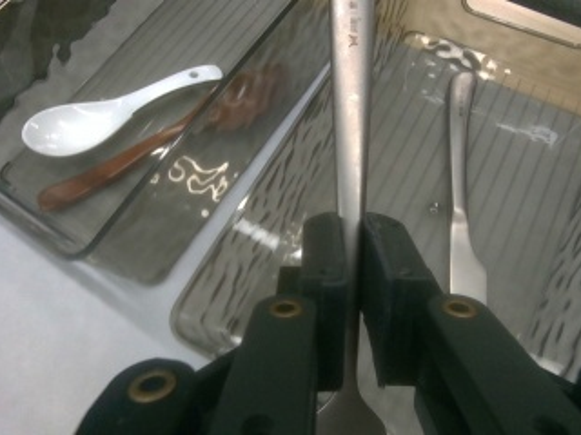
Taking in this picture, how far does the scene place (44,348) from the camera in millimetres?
242

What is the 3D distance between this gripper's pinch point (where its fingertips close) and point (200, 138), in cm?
12.0

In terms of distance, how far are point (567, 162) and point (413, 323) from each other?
233 millimetres

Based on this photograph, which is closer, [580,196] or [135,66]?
[580,196]

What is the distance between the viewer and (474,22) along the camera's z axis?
0.259 metres

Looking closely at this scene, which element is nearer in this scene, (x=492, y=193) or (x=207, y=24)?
(x=492, y=193)

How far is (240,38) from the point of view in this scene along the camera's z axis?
11.92 inches

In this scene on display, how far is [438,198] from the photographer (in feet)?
0.794

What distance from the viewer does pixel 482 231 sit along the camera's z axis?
231mm

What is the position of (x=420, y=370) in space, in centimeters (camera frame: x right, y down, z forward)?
(2.5, 2.9, 7.3)

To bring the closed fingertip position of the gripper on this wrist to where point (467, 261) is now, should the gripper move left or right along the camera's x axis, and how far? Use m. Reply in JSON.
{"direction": "right", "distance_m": 0.088}

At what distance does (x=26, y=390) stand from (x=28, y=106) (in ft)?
0.607

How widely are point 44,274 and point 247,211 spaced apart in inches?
6.39

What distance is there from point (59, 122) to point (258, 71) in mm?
148

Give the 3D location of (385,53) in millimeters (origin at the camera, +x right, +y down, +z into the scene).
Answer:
(69, -119, 280)

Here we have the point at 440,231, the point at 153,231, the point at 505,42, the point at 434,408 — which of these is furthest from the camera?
the point at 505,42

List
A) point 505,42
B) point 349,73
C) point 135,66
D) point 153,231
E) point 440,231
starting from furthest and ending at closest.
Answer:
1. point 135,66
2. point 505,42
3. point 440,231
4. point 153,231
5. point 349,73

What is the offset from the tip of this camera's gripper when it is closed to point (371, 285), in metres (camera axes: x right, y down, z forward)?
(0.001, 0.008, -0.028)

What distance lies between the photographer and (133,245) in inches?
7.94

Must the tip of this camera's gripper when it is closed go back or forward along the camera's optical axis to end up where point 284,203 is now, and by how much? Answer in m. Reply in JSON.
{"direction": "forward", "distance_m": 0.105}

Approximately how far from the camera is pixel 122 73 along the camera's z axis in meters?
0.304

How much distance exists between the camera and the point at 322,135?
224mm

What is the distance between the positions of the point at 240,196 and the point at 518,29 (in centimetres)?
21.1

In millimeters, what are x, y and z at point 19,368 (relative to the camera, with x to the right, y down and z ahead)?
(-159, 89, 240)

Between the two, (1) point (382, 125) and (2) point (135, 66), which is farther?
(2) point (135, 66)

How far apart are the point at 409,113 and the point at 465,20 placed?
75 mm

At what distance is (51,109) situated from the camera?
0.275 m
